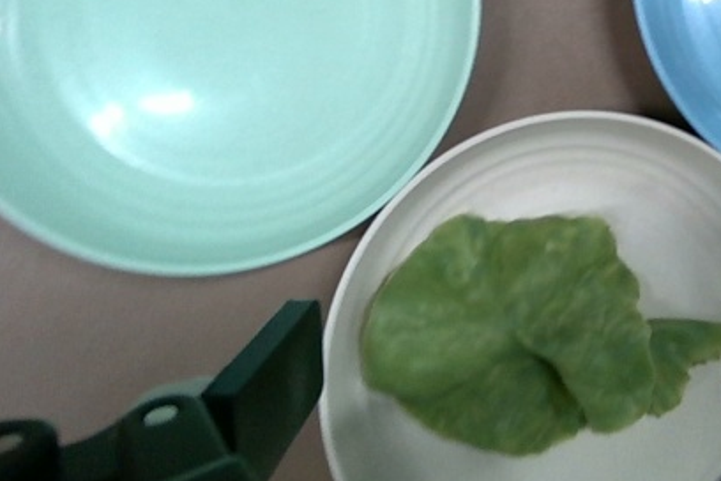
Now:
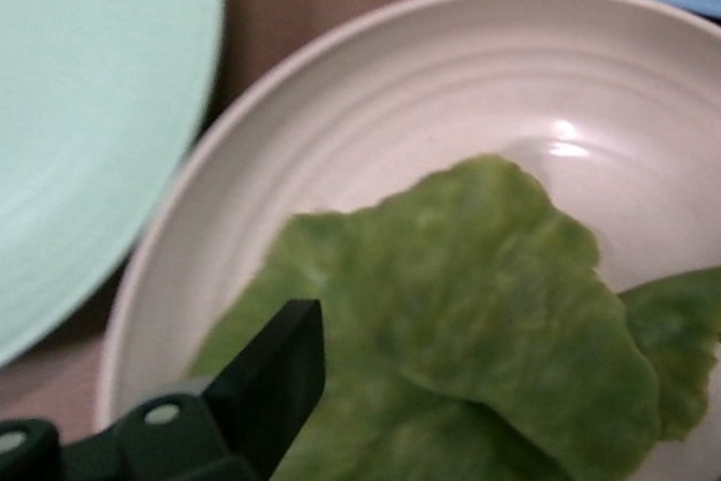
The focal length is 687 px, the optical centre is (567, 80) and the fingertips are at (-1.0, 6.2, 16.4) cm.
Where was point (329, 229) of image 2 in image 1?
[479, 229]
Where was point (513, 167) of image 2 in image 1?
[607, 227]
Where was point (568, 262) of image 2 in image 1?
[620, 293]
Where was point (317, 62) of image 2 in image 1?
[508, 132]
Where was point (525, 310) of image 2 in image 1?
[591, 316]
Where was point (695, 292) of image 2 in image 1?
[688, 332]
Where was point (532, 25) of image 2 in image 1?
[643, 143]
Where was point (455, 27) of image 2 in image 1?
[598, 130]
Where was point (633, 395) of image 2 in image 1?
[640, 384]
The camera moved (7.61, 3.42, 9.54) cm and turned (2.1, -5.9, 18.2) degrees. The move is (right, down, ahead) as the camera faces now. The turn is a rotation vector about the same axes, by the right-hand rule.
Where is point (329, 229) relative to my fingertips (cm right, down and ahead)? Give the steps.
Match in image 1: (479, 229)
Lens distortion: small
Corrected for the turn = (479, 229) rotated by (-2.1, 5.9, -18.2) degrees = (604, 264)
Shift in x = 604 − 329 = 275 px
Pixels from centre = 604 − 567 = 37 px
Depth = (focal length × move right − pixels from centre × move ahead) ÷ shift = (687 × 7.61 − 37 × 9.54) ÷ 275 = (5228.07 − 352.98) ÷ 275 = 4875.09 ÷ 275 = 17.7 cm
Right of the camera = (x − centre x) × depth ÷ focal length = (329 − 567) × 17.7 ÷ 687 = -6.1 cm
Down from the camera = (y − centre y) × depth ÷ focal length = (229 − 80) × 17.7 ÷ 687 = 3.8 cm
From the fingertips = (right, down, depth) − fingertips = (-6.1, 3.8, 17.7) − (-1.0, 6.2, 16.4) = (-5.1, -2.4, 1.3) cm
Would closing now pinch that exact spot? no
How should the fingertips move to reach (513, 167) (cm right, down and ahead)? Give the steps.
Match in image 1: (607, 227)
Lens distortion: small
Corrected for the turn = (607, 227) rotated by (-2.1, 5.9, -18.2) degrees = (727, 224)
Shift in x = 727 − 513 = 214 px
Pixels from centre = 727 − 567 = 160 px
Depth = (focal length × move right − pixels from centre × move ahead) ÷ shift = (687 × 7.61 − 160 × 9.54) ÷ 214 = (5228.07 − 1526.4) ÷ 214 = 3701.67 ÷ 214 = 17.3 cm
Right of the camera = (x − centre x) × depth ÷ focal length = (513 − 567) × 17.3 ÷ 687 = -1.4 cm
Down from the camera = (y − centre y) × depth ÷ focal length = (167 − 80) × 17.3 ÷ 687 = 2.2 cm
From the fingertips = (right, down, depth) − fingertips = (-1.4, 2.2, 17.3) − (-1.0, 6.2, 16.4) = (-0.4, -4.0, 0.9) cm
Would closing now pinch that exact spot? no
